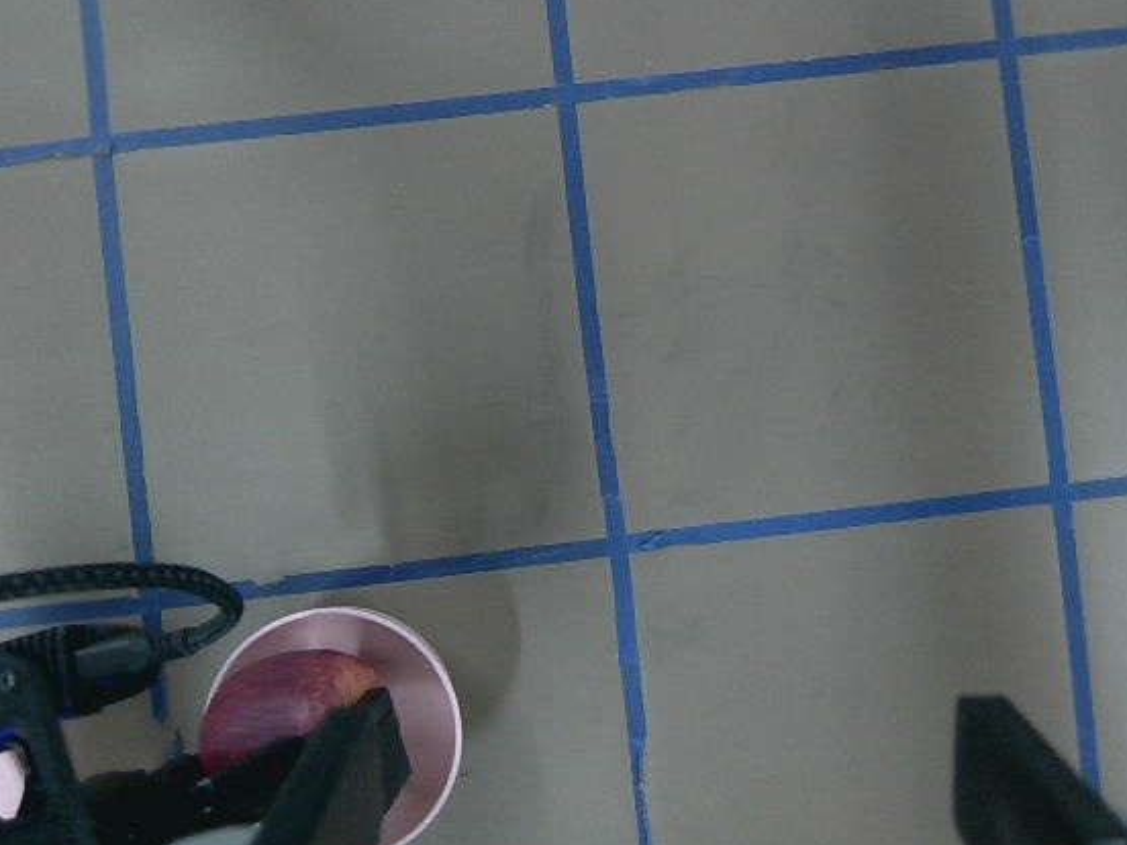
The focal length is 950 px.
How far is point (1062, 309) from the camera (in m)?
0.501
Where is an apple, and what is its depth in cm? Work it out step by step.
Position in the image: (280, 697)
Edge pixels: (201, 733), (359, 661)
Apparent span = sqrt((359 - 201)**2 + (733 - 661)**2) = 174 px
True span ~ 7.4 cm
Distance = focal length * true span / apparent span = 950 * 7.4 / 174 = 40.4 cm
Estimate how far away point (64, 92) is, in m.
0.490
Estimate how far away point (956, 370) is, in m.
0.499
